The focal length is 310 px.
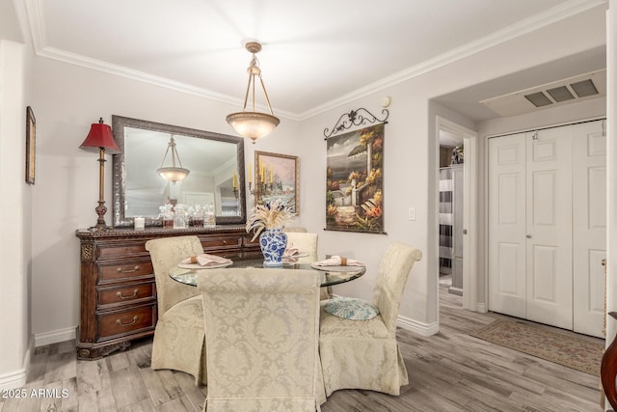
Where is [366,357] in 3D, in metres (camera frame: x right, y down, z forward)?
(0.38, 0.99, 2.02)

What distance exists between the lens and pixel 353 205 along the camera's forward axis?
3.76m

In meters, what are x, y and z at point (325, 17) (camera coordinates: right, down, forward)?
(0.13, -1.39, 2.29)

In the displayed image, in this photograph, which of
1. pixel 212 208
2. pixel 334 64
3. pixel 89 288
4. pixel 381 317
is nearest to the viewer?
pixel 381 317

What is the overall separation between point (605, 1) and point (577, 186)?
5.77 ft

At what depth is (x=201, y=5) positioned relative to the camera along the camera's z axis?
7.05 ft

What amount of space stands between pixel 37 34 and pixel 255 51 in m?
1.71

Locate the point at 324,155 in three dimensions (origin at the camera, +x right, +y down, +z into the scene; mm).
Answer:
(214, -676, 4168)

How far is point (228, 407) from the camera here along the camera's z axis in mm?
1552

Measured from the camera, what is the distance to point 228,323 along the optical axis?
149 cm

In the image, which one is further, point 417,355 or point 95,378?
point 417,355

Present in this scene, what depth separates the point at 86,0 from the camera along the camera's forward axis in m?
2.11

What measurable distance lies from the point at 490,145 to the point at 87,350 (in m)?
4.59

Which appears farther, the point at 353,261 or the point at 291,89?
the point at 291,89

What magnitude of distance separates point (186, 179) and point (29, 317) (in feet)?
5.87

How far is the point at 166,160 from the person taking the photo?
11.0ft

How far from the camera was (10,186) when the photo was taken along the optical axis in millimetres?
2078

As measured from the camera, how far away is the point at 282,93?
3.73 m

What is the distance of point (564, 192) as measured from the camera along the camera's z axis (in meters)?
3.21

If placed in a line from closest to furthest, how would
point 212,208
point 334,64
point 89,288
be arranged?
point 89,288 → point 334,64 → point 212,208

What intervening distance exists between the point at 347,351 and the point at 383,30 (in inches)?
94.5

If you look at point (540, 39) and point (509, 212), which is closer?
point (540, 39)

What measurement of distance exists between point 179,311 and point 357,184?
2346 mm
